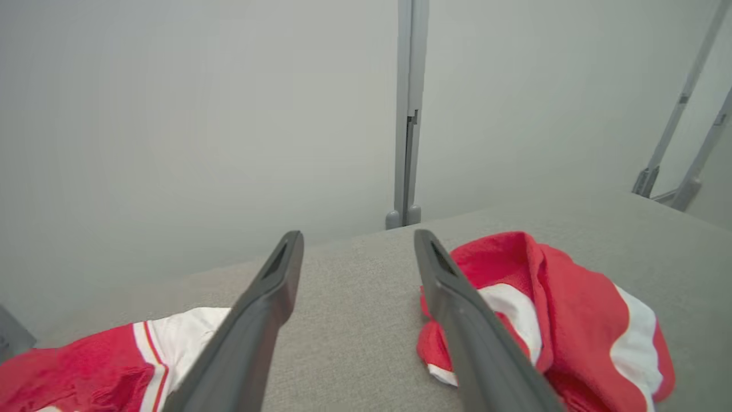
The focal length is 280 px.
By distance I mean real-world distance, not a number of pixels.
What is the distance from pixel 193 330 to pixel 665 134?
1518 millimetres

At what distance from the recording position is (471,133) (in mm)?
742

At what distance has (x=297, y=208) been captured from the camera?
26.20 inches

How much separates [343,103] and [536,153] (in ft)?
2.064

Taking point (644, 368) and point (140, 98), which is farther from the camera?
point (140, 98)

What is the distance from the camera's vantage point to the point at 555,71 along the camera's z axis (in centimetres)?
72.8

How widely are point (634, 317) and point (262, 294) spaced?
0.313 meters

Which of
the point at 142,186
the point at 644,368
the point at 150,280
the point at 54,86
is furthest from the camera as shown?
the point at 150,280

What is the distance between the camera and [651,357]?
21.4 centimetres

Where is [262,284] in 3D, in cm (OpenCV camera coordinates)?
(-2.8, 2.4, 7.8)

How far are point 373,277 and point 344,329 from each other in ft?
0.276

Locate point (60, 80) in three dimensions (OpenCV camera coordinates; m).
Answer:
(-0.467, -0.184, 0.406)

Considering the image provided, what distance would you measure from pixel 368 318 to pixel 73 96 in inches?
22.06

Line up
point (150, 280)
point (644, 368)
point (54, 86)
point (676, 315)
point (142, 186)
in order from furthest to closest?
point (150, 280) > point (142, 186) > point (54, 86) > point (676, 315) > point (644, 368)

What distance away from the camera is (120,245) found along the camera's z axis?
56.2 centimetres

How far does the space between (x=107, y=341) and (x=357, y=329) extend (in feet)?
0.826

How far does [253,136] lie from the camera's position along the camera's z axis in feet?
1.821

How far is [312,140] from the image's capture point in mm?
601

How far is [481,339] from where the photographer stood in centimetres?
6.4

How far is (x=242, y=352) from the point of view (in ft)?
0.197

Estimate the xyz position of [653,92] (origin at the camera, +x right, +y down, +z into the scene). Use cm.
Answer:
(95.5, -35.3, 87.7)

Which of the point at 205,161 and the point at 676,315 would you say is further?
the point at 205,161

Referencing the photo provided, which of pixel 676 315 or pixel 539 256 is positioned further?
pixel 676 315
